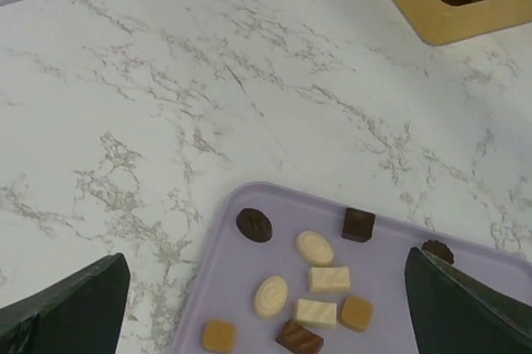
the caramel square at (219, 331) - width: 1 in
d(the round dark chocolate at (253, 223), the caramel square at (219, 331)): 4 in
